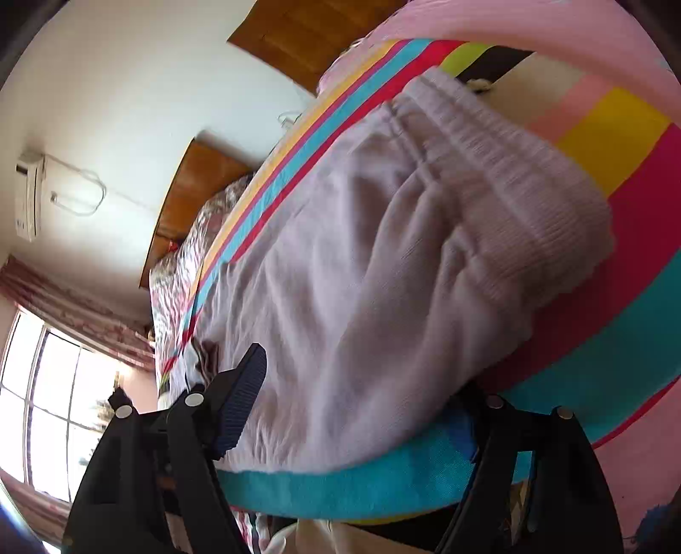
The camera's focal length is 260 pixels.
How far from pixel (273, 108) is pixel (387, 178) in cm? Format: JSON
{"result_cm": 153.3}
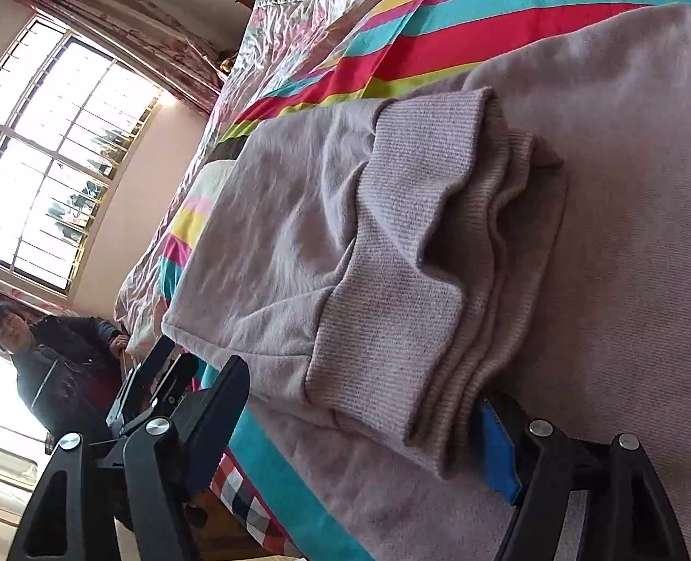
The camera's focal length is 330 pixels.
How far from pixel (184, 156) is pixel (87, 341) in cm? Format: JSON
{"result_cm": 138.7}
